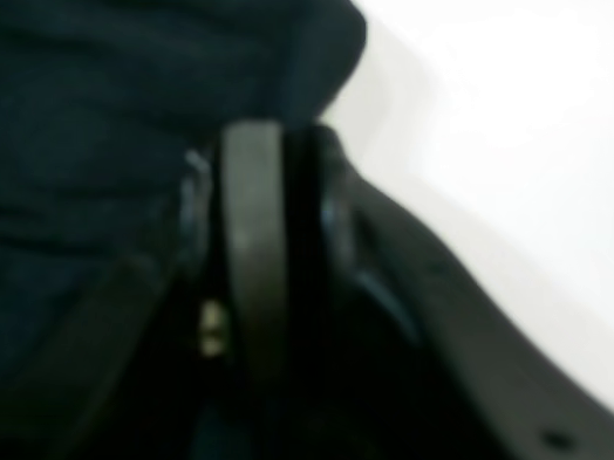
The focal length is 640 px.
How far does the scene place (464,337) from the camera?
0.229ft

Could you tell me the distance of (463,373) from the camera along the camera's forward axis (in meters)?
0.07

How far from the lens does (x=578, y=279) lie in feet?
0.37

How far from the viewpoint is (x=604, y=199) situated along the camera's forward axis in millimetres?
113

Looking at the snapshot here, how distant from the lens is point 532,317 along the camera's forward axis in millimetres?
112

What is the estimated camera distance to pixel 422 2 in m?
0.12

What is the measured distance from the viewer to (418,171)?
116 millimetres

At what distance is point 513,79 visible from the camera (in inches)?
4.59

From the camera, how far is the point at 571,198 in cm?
11.4

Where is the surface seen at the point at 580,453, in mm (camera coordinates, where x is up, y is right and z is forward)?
(-19, 23, 56)
